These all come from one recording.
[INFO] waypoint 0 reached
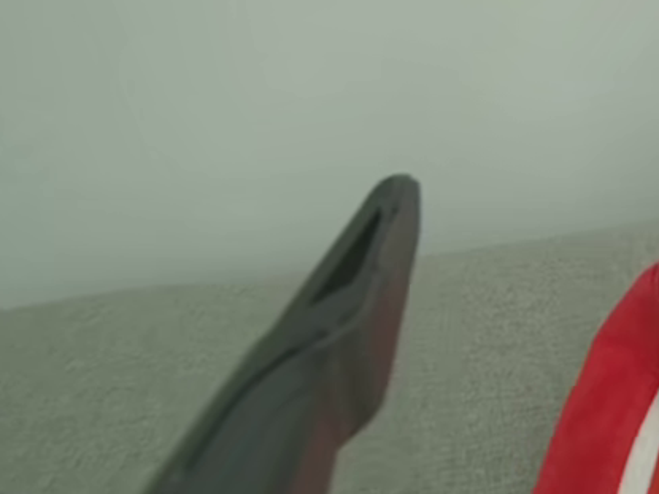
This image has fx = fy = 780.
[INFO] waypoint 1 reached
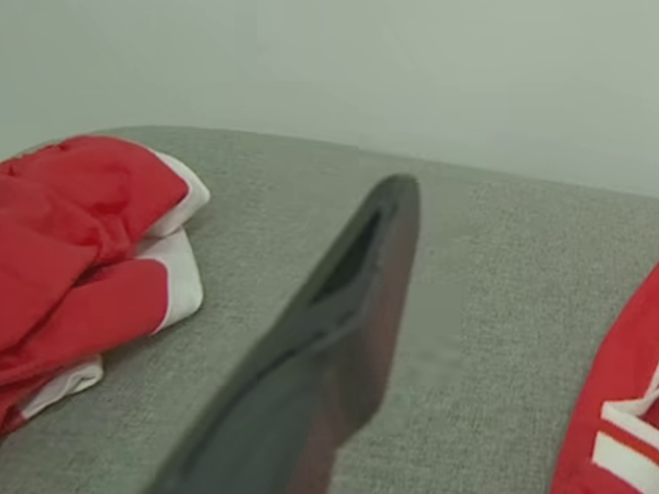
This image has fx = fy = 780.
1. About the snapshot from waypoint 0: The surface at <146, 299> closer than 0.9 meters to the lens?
yes
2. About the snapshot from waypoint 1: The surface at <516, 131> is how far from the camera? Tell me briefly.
Looks like 0.572 meters.
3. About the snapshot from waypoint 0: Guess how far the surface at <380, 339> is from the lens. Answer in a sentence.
It's about 0.090 meters away.
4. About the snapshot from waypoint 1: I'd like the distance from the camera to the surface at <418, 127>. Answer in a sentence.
That's 0.596 meters.
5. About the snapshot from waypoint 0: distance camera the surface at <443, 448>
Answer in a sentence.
It's roughly 0.241 meters from the lens.
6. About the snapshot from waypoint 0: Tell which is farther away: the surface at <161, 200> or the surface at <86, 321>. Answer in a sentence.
The surface at <161, 200> sits farther back.
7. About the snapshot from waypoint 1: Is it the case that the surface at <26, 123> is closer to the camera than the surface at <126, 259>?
no
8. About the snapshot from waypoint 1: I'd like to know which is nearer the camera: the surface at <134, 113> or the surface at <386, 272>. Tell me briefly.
The surface at <386, 272>, it seems.
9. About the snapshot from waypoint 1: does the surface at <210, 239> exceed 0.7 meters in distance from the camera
no
